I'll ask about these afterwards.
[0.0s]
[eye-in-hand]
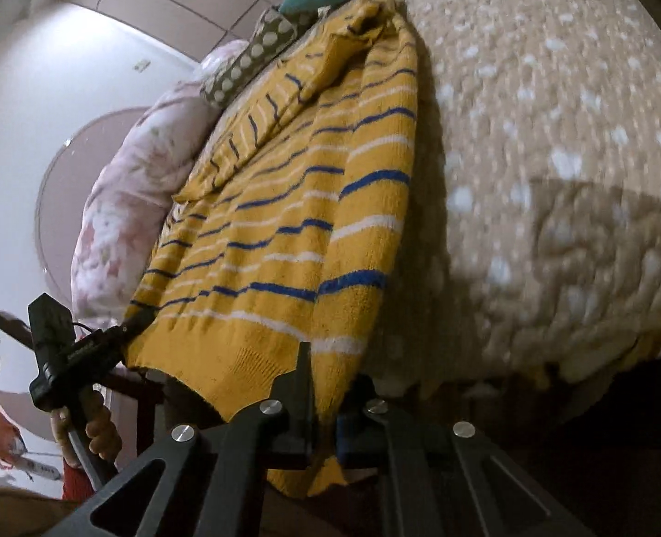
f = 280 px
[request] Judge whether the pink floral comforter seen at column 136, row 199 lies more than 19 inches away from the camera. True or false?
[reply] True
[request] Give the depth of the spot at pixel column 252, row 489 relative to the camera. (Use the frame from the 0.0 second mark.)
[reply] Roughly 1.8 inches
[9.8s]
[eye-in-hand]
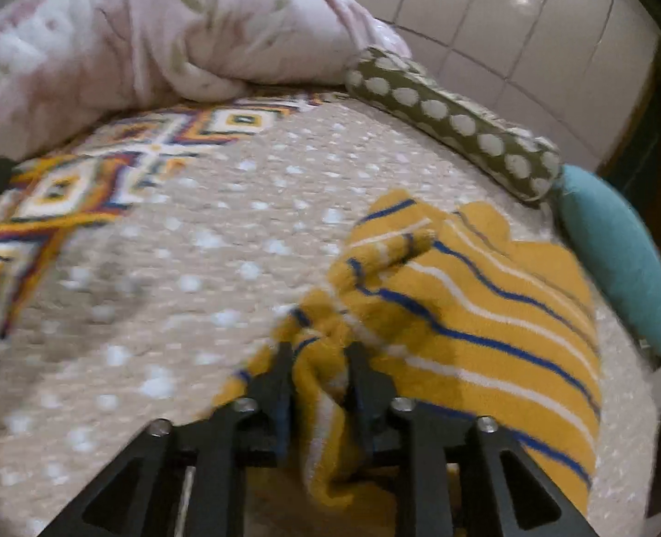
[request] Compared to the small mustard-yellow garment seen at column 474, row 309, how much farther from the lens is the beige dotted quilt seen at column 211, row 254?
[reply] Roughly 1.0 inches
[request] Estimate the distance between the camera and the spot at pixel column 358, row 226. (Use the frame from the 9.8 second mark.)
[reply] Roughly 8.4 inches
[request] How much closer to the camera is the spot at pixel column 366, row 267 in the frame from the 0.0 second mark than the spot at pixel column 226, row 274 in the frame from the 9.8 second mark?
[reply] 2.5 inches
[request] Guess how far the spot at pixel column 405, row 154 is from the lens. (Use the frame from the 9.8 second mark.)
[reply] Roughly 13.6 inches
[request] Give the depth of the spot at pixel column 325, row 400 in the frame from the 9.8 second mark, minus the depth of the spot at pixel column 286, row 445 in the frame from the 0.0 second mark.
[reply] 1.1 inches
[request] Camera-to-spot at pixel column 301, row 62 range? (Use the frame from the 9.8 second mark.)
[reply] Roughly 14.3 inches
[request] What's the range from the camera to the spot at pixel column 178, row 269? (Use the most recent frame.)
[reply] Roughly 6.0 inches
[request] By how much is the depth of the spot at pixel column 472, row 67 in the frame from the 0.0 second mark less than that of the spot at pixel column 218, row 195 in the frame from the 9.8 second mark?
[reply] 3.8 inches
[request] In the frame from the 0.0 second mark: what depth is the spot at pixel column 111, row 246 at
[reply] Roughly 22.4 inches
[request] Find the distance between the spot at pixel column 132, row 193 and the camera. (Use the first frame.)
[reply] Roughly 23.9 inches
